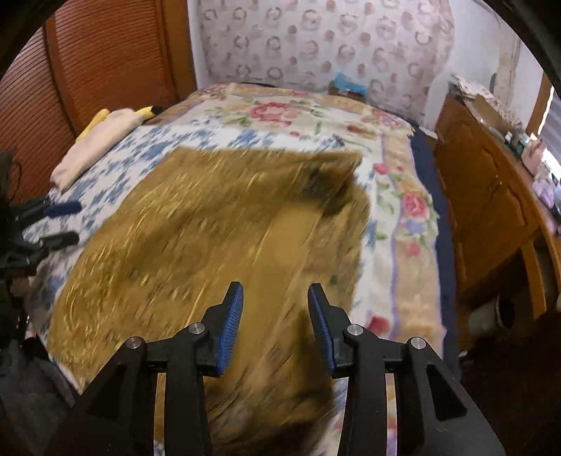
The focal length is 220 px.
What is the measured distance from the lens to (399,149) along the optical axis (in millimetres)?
821

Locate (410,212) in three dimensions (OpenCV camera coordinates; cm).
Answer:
(43.9, -6.2, 59.6)

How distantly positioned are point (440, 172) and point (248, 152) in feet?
5.89

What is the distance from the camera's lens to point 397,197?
63.4 cm

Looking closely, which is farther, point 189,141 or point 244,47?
point 244,47

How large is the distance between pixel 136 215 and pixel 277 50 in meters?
2.01

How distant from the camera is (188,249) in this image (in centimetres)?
19.9

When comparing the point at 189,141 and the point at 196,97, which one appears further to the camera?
the point at 196,97

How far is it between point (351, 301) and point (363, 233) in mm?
75

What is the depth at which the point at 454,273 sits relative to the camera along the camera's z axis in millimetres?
474

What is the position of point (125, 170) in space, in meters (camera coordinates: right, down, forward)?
(-0.267, -0.111, 0.310)

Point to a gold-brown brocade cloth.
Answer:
(210, 228)

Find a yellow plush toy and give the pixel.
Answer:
(102,118)

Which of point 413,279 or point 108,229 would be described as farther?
point 413,279

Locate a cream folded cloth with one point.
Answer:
[95,144]

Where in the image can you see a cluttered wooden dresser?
[491, 196]

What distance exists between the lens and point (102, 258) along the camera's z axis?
0.17 meters

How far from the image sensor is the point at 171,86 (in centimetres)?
104.7

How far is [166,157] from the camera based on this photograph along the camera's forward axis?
302 mm

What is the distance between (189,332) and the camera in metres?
0.07
